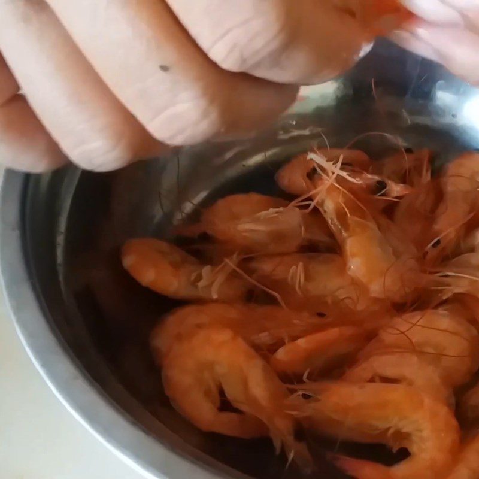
Please tell me the depth of the shrimp at (238, 321) as seen from the camera. Give it in mm. Roughly is fine.
=> Around 333 mm.
Please tell me the depth of point (105, 264) as seen from the camera. Give it in mm. Roughly is fine.
=> Around 337 mm.
Please tell me the depth of point (15, 135) as seen from the camera. Give it in mm. Roughly is fine.
=> Around 268 mm.
Please tell me the depth of point (465, 334) as seen from the camera. Give it in mm. Roughly is fine.
=> Around 321 mm.
Please tell me the depth of point (29, 235) as seen from the camera. Give it in mm. Roughly is fine.
=> Around 305 mm.
If I drew a straight line from point (29, 235) to the shrimp at (238, 321), how long would it be? Give it in mm. Roughly is fine.
=> Around 76 mm.
